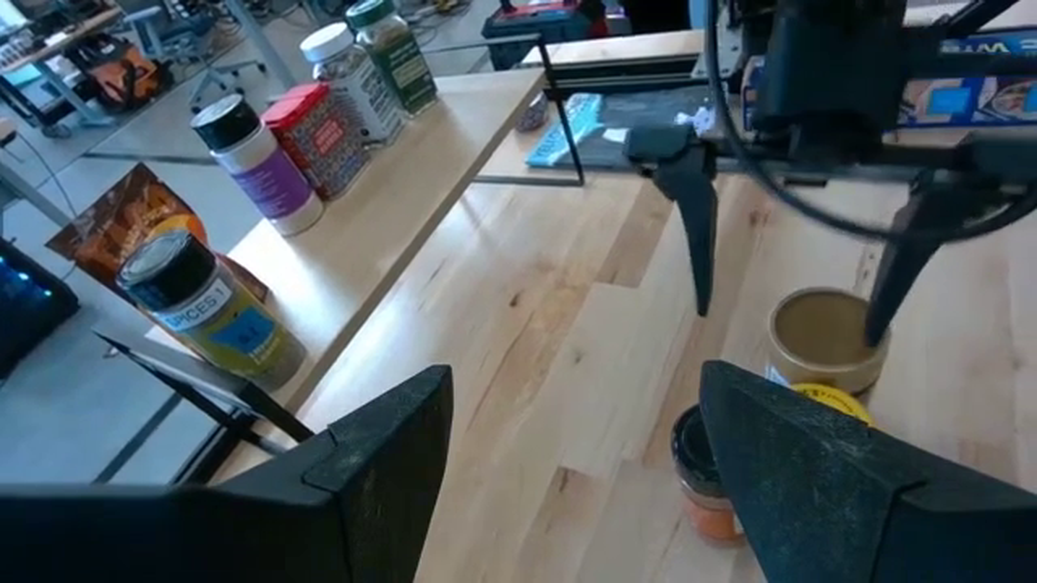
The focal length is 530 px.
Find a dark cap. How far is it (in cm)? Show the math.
Pixel: (167, 269)
Opposite edges: (138, 303), (195, 239)
Span in the image = sqrt((195 - 138)^2 + (303 - 239)^2) = 86 px
Actual span ≈ 4.2 cm
Depth = focal length * actual span / span in the image = 530 * 4.2 / 86 = 25.9 cm
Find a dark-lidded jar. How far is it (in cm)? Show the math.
Pixel: (379, 26)
Opposite edges: (376, 65), (415, 39)
Span in the image = sqrt((415 - 376)^2 + (65 - 39)^2) = 47 px
Actual span ≈ 4.6 cm
Depth = focal length * actual span / span in the image = 530 * 4.6 / 47 = 51.9 cm
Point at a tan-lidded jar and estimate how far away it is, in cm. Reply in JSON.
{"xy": [819, 350], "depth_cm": 27.7}
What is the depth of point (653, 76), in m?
0.69
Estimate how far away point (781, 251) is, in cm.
46.4
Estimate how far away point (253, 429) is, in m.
0.52
